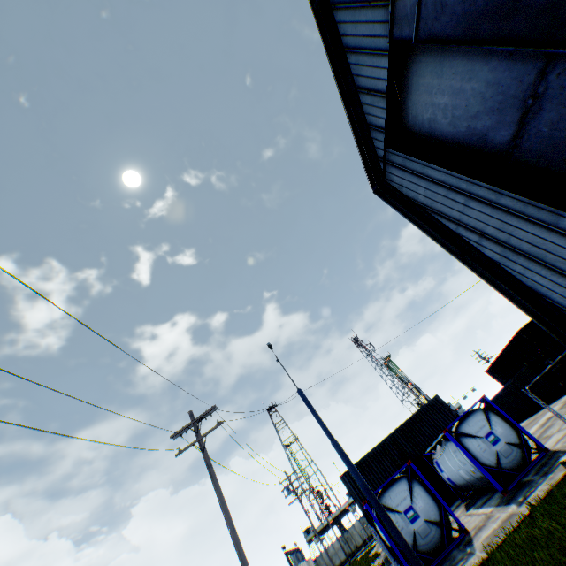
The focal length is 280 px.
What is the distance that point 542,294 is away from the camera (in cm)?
964

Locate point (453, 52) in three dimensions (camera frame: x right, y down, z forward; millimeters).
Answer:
(5104, -6907, 8484)

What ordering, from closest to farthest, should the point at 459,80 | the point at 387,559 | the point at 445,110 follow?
the point at 459,80 < the point at 445,110 < the point at 387,559

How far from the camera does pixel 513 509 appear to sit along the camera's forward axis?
32.1 ft

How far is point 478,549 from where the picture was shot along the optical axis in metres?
9.16

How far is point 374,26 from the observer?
9.60 metres

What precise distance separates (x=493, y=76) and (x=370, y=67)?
14.3ft

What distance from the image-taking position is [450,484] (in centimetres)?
1745

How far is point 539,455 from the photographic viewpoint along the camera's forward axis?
12680 millimetres

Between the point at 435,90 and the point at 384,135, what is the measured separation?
244 cm

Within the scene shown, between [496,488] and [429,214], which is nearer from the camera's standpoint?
[429,214]

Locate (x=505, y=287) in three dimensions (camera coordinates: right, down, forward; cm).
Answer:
(833, 18, 1060)

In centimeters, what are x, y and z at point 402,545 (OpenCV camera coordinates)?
(405, 886, 956)

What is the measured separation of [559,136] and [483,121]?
2060mm

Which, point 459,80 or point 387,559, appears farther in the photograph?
point 387,559

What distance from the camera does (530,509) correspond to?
8.17m

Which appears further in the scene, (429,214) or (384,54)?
(429,214)

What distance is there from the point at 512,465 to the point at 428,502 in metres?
4.16

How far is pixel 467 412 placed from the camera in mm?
14422

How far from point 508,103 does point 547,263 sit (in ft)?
16.3

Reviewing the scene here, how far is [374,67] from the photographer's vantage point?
1043cm

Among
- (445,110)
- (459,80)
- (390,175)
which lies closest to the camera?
(459,80)

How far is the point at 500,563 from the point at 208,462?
9.78 metres
